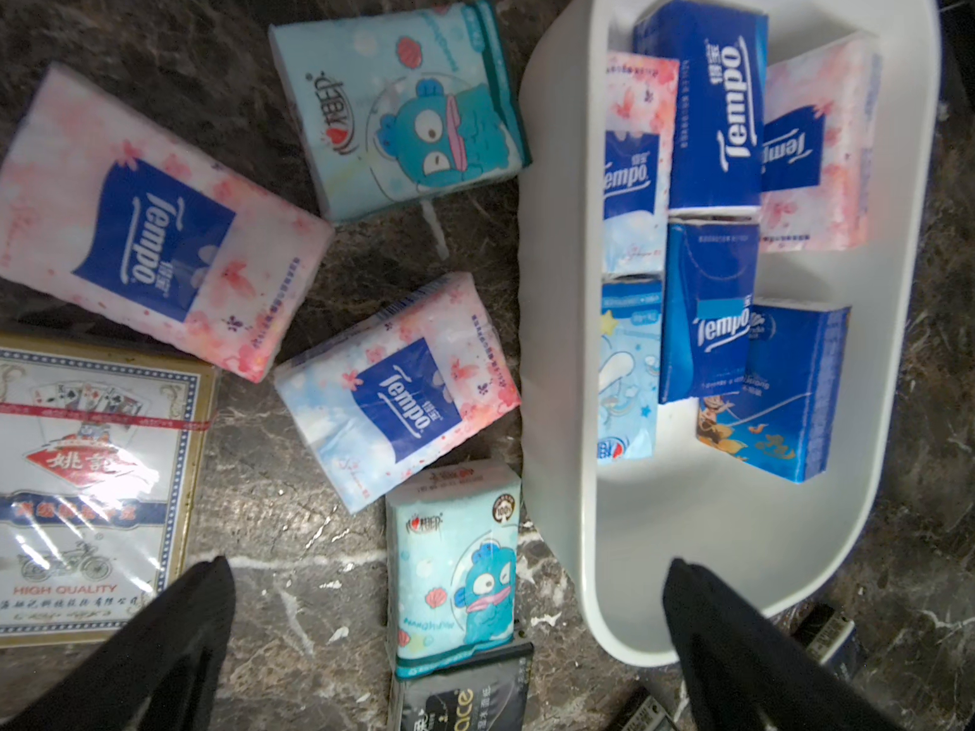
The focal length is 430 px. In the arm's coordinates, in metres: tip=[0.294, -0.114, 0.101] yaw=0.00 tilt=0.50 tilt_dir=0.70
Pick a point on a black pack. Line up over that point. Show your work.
Black pack: at (460, 705)
Going straight down, the gripper lands at: (394, 473)
Offset right in the picture: about 0.029 m
Offset up in the picture: about -0.109 m
Picture right, in the arm's axes = (cos(yaw), sin(yaw)) = (cos(0.00), sin(0.00)) = (1.000, 0.000)
Picture up, in the arm's axes = (-sin(yaw), cos(yaw)) = (0.000, 1.000)
Move = offset right * picture right + offset up * picture up = 0.029 * (1.000, 0.000) + (-0.109) * (0.000, 1.000) = (0.029, -0.109) m
Target = tip + move = (0.294, -0.114) + (0.029, -0.109) = (0.323, -0.223) m
Distance to move = sqrt(0.029^2 + (-0.109)^2) = 0.113 m
Already lined up (within 0.02 m)? 0.113 >= 0.02, so no
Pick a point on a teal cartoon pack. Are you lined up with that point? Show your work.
Teal cartoon pack: at (454, 560)
Going straight down, the gripper lands at: (394, 473)
Offset right in the picture: about 0.022 m
Offset up in the picture: about -0.037 m
Picture right, in the arm's axes = (cos(yaw), sin(yaw)) = (cos(0.00), sin(0.00)) = (1.000, 0.000)
Picture up, in the arm's axes = (-sin(yaw), cos(yaw)) = (0.000, 1.000)
Move = offset right * picture right + offset up * picture up = 0.022 * (1.000, 0.000) + (-0.037) * (0.000, 1.000) = (0.022, -0.037) m
Target = tip + move = (0.294, -0.114) + (0.022, -0.037) = (0.316, -0.151) m
Distance to move = sqrt(0.022^2 + (-0.037)^2) = 0.043 m
Lined up (within 0.02 m)? 0.043 >= 0.02, so no
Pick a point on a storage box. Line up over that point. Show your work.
Storage box: at (553, 342)
Going straight down, the gripper lands at: (394, 473)
Offset right in the picture: about 0.052 m
Offset up in the picture: about 0.042 m
Picture right, in the arm's axes = (cos(yaw), sin(yaw)) = (cos(0.00), sin(0.00)) = (1.000, 0.000)
Picture up, in the arm's axes = (-sin(yaw), cos(yaw)) = (0.000, 1.000)
Move = offset right * picture right + offset up * picture up = 0.052 * (1.000, 0.000) + 0.042 * (0.000, 1.000) = (0.052, 0.042) m
Target = tip + move = (0.294, -0.114) + (0.052, 0.042) = (0.346, -0.072) m
Distance to move = sqrt(0.052^2 + 0.042^2) = 0.067 m
Already lined up (within 0.02 m)? 0.067 >= 0.02, so no
